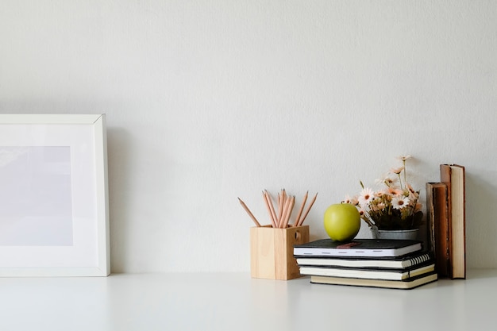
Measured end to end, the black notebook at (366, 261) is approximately 0.2 m.
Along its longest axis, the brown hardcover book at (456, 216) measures 0.2 m.
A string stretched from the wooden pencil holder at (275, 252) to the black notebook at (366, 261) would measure 0.2 m.
